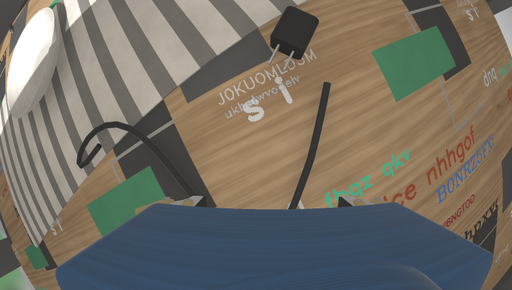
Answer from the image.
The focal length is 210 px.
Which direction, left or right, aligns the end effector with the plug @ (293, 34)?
Right
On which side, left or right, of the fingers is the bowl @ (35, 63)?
Left
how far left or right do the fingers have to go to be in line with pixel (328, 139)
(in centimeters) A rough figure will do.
Right 5cm
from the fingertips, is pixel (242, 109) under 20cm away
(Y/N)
Y
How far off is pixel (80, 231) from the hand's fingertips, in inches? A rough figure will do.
10in
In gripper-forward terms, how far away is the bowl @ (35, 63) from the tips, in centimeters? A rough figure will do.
3cm
